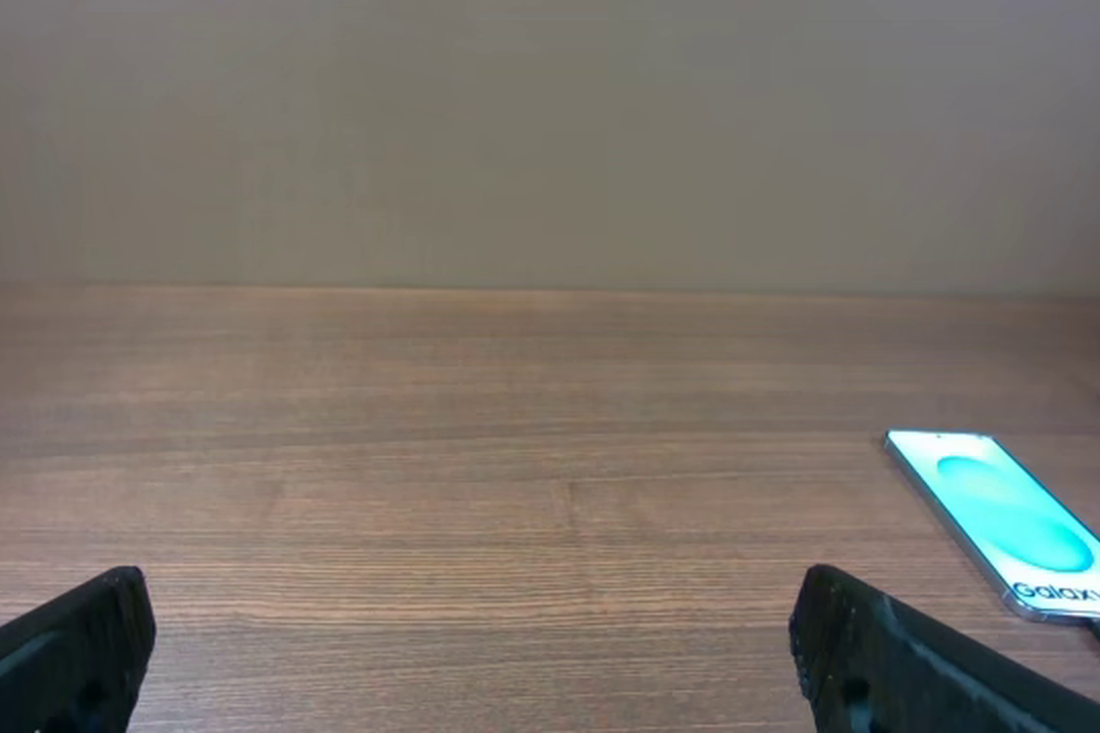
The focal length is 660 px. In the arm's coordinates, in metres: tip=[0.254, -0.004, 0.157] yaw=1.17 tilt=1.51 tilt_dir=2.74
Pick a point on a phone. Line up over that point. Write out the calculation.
Phone: at (1054, 569)
Where the gripper would land: below the image
Offset right in the image ≈ 0.296 m
Offset up in the image ≈ 0.171 m
Image right, in the arm's axes = (cos(yaw), sin(yaw)) = (cos(1.17), sin(1.17)) = (0.390, 0.921)
Image up, in the arm's axes = (-sin(yaw), cos(yaw)) = (-0.921, 0.390)
Move = offset right × image right + offset up × image up = 0.296 × (0.390, 0.921) + 0.171 × (-0.921, 0.390) = (-0.042, 0.339) m
Goal = tip + move = (0.254, -0.004) + (-0.042, 0.339) = (0.212, 0.335) m
Distance to move = √((-0.042)² + 0.339²) = 0.342 m
Lined up already (within 0.02 m)? 0.342 ≥ 0.02, so no
